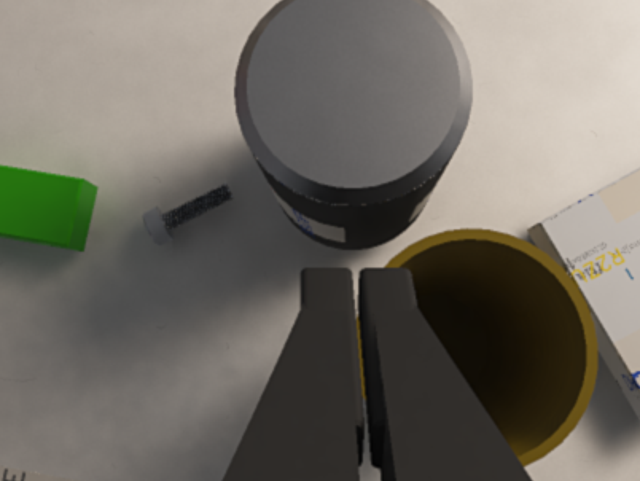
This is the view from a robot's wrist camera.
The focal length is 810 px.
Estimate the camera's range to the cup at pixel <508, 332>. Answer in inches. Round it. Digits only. 11
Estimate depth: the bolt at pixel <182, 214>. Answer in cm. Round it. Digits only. 33
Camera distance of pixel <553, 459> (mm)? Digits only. 322
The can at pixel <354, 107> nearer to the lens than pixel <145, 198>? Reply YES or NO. YES.
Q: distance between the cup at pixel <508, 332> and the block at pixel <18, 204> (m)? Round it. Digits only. 0.20
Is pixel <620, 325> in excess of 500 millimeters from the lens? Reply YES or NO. NO.
